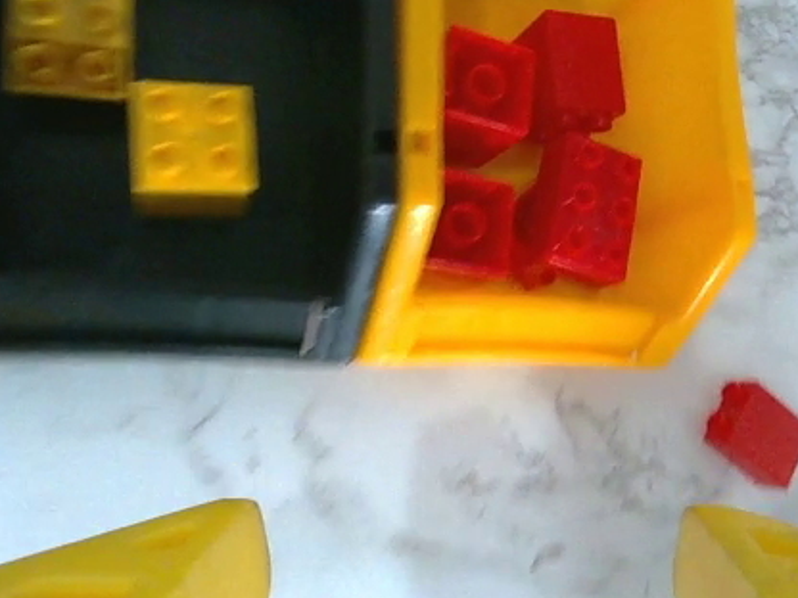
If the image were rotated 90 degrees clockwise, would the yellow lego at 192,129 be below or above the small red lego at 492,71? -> Above
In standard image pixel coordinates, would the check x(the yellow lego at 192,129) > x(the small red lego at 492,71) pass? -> No
